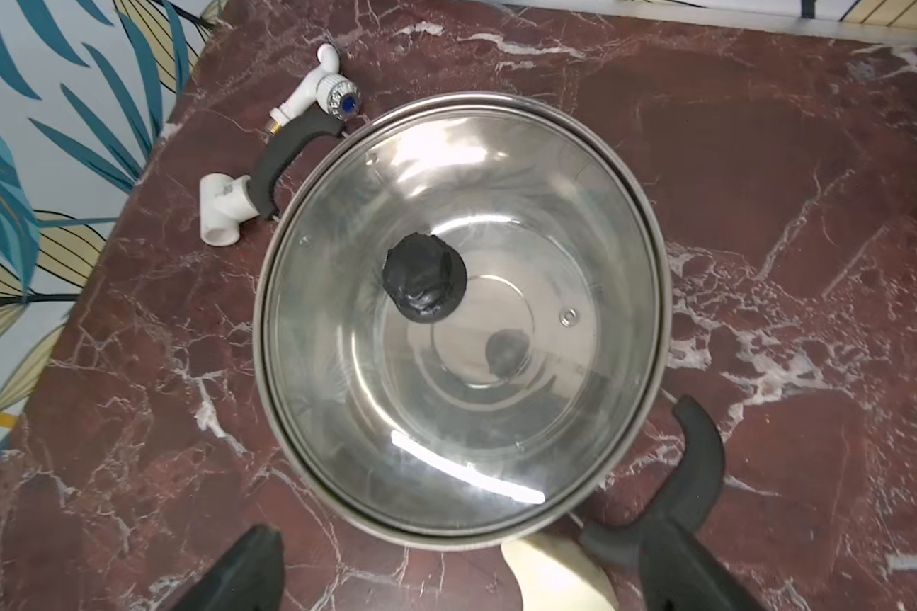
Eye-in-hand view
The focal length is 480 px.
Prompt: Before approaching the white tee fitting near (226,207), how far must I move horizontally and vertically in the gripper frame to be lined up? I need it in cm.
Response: left by 22.8 cm, down by 6.9 cm

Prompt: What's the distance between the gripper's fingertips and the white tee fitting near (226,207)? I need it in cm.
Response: roughly 44.4 cm

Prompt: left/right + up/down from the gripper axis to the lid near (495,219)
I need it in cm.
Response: right by 2.7 cm, down by 4.9 cm

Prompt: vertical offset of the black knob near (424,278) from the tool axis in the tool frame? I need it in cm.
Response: down by 2.8 cm

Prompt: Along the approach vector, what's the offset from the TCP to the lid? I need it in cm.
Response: roughly 29.8 cm

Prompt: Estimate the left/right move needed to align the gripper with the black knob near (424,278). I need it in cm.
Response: left by 1.9 cm

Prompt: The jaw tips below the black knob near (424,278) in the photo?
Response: yes

